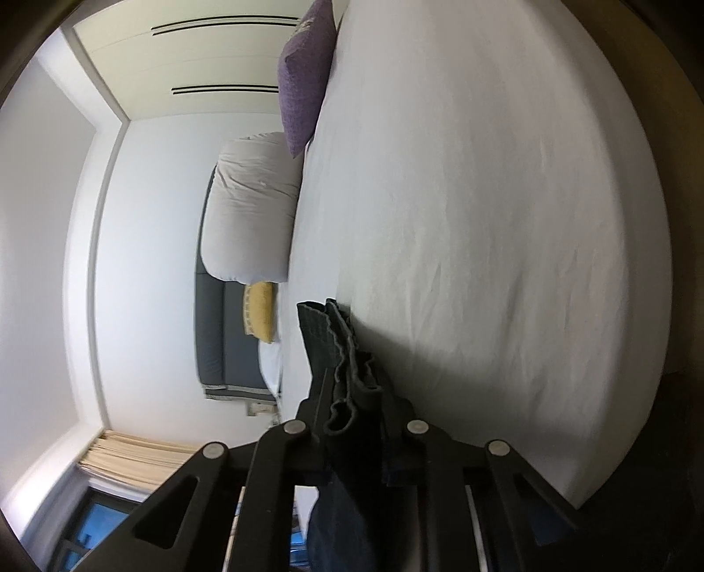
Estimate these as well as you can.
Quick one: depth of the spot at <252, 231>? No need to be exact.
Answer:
96 cm
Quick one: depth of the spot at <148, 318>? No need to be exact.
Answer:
188 cm
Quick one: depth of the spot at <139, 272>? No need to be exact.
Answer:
183 cm
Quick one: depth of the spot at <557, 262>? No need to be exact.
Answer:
8 cm
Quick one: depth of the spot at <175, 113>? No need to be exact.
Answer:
172 cm
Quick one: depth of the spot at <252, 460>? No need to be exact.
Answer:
6 cm
